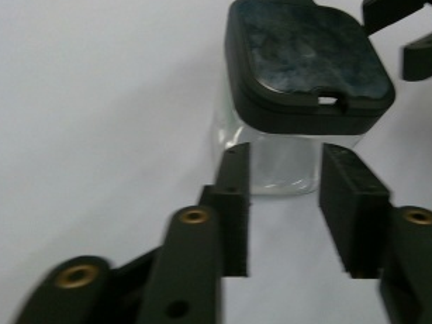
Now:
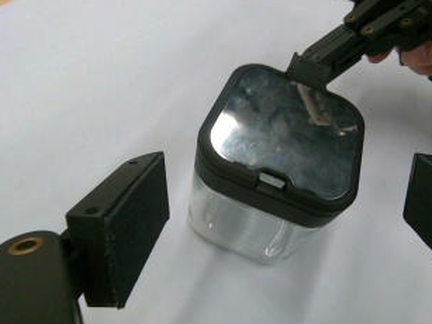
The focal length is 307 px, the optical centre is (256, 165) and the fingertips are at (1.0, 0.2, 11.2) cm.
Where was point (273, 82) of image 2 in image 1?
[271, 10]
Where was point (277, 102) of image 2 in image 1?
[287, 27]
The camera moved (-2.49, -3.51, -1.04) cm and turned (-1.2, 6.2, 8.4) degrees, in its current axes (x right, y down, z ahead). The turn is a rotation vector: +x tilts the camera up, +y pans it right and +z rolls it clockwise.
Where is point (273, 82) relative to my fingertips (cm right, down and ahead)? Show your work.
Same point in image 1: (271, 10)
Lens distortion: small
Corrected for the turn = (271, 10) rotated by (1.2, -6.2, -8.4) degrees = (214, 3)
Parallax in y = 3 - 82 = -79 px
Pixels from centre = 3 - 165 = -162 px
Depth = (focal length × move down - pixels from centre × move ahead) / parallax = (307 × (-3.51) - (-162) × (-1.04)) / (-79) = (-1077.57 - 168.48) / (-79) = -1246.05 / (-79) = 15.8 cm
Right of the camera = (x - centre x) × depth / focal length = (273 - 256) × 15.8 / 307 = 0.9 cm
Down from the camera = (y - centre y) × depth / focal length = (82 - 165) × 15.8 / 307 = -4.3 cm
Offset = (right, down, depth) - fingertips = (0.9, -4.3, 15.8) - (1.0, 0.2, 11.2) = (-0.1, -4.5, 4.6) cm
If I closed now, would that point be between the fingertips? no
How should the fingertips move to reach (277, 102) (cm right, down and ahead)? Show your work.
Same point in image 1: (287, 27)
Lens distortion: small
Corrected for the turn = (287, 27) rotated by (1.2, -6.2, -8.4) degrees = (233, 19)
Parallax in y = 19 - 102 = -83 px
Pixels from centre = 19 - 165 = -146 px
Depth = (focal length × move down - pixels from centre × move ahead) / parallax = (307 × (-3.51) - (-146) × (-1.04)) / (-83) = (-1077.57 - 151.84) / (-83) = -1229.41 / (-83) = 14.8 cm
Right of the camera = (x - centre x) × depth / focal length = (277 - 256) × 14.8 / 307 = 1.0 cm
Down from the camera = (y - centre y) × depth / focal length = (102 - 165) × 14.8 / 307 = -3.0 cm
Offset = (right, down, depth) - fingertips = (1.0, -3.0, 14.8) - (1.0, 0.2, 11.2) = (0.0, -3.2, 3.6) cm
If I closed now, would that point be between the fingertips? no
